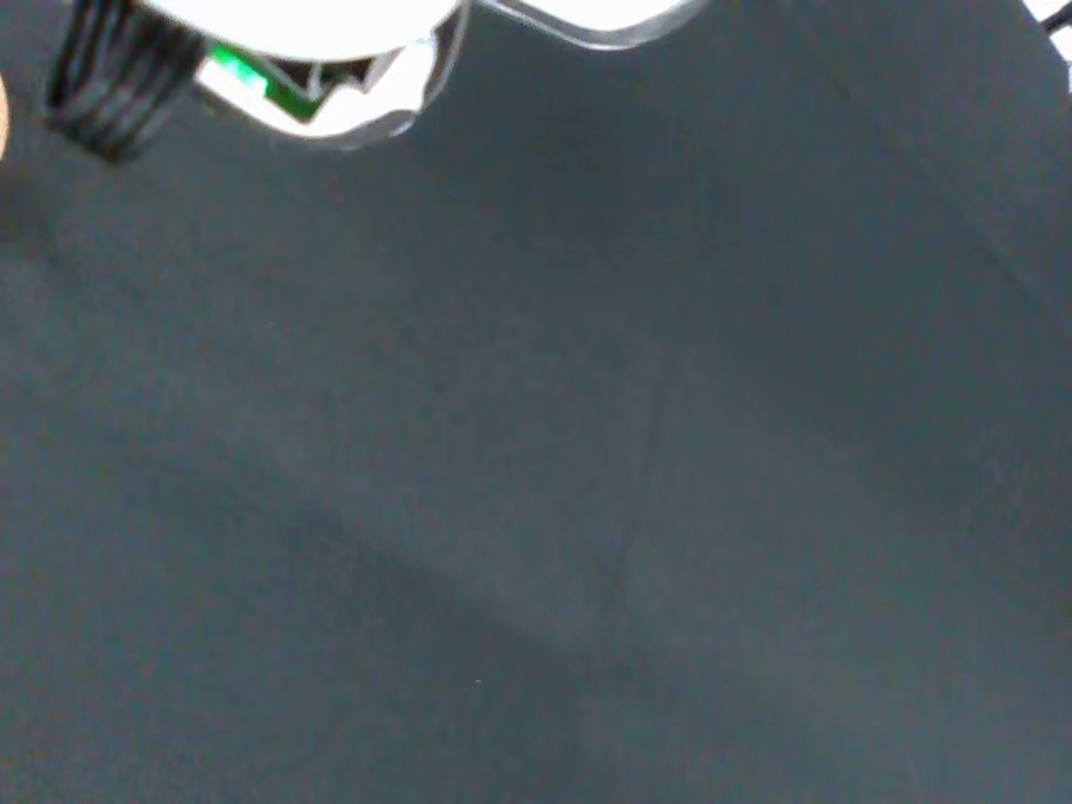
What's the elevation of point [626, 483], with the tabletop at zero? 0.0 cm
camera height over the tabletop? 27.6 cm
